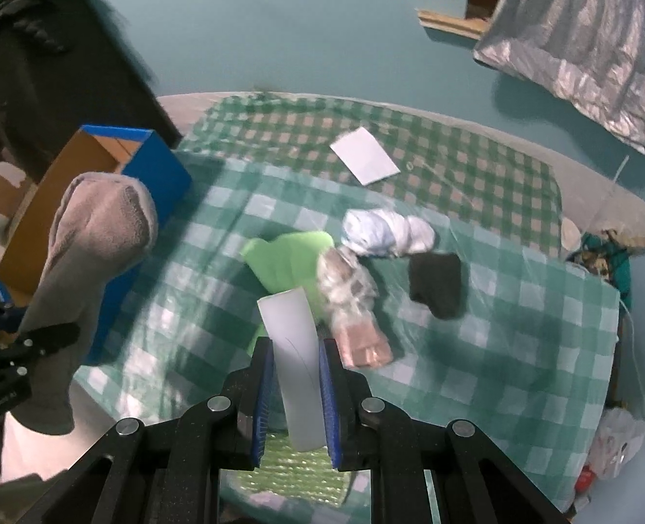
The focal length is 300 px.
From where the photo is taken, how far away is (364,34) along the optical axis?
1.902 feet

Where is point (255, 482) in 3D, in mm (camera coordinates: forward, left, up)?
(226, 60, -213)

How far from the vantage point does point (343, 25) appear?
1.857 ft

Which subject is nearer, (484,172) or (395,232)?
(395,232)

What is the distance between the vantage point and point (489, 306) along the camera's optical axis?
0.282 metres

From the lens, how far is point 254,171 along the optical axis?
379 millimetres

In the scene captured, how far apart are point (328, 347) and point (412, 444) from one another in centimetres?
5.6

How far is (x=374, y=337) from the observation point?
251 millimetres

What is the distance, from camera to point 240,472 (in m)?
0.230

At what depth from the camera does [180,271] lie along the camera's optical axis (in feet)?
1.103

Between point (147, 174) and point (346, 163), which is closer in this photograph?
point (147, 174)

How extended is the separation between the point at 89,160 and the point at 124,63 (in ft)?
2.417

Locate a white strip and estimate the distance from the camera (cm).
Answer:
(295, 361), 11.5 cm

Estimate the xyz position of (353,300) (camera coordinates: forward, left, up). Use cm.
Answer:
(26.2, -2.8, -3.4)

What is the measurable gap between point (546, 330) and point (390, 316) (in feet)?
0.620

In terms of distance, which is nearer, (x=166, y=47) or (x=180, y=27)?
(x=180, y=27)

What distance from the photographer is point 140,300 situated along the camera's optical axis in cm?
32.8

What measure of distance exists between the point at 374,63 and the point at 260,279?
67.4cm
